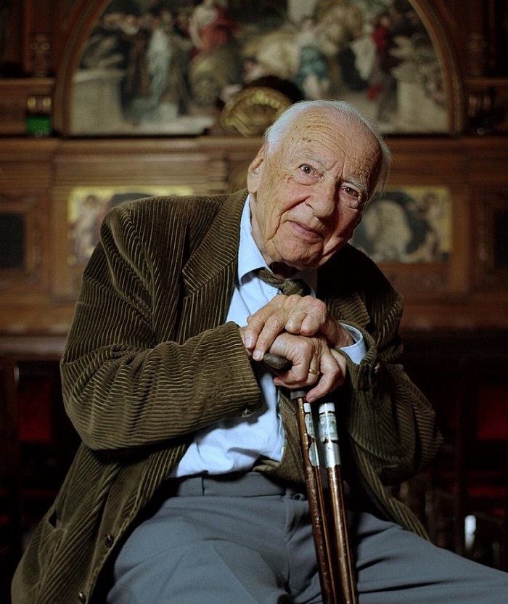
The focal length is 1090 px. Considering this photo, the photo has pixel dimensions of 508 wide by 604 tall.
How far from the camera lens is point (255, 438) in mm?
2026

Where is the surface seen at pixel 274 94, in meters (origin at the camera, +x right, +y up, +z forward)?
(0.19, 1.91, 10.14)

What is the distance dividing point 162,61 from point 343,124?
8.93m

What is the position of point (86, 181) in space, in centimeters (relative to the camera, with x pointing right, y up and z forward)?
(-160, 115, 1055)

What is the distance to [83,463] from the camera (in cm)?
208

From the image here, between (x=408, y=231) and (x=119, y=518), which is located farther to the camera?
(x=408, y=231)

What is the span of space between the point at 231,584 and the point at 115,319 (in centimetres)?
56

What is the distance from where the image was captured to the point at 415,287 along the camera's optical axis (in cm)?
1049

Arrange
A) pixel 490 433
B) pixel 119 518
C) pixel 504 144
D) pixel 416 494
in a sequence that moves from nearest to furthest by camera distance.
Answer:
pixel 119 518 → pixel 490 433 → pixel 416 494 → pixel 504 144

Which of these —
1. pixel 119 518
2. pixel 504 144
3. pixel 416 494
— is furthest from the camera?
pixel 504 144

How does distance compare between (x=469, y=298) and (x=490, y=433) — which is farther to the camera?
(x=469, y=298)

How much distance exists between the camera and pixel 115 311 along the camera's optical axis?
2075 mm

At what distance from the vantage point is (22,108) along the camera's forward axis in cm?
1069

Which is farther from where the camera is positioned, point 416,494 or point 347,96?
point 347,96

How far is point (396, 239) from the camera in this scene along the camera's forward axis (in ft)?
34.3

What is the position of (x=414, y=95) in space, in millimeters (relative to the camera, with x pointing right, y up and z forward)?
(1568, 2012, 10674)

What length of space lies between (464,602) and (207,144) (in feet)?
28.8

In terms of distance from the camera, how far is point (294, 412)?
2.07 metres

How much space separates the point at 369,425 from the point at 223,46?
9014mm

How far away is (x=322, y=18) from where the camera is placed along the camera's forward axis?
10708 mm

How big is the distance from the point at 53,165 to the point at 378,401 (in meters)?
8.86

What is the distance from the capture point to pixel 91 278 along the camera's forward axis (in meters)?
2.10

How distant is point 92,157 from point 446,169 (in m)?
3.40
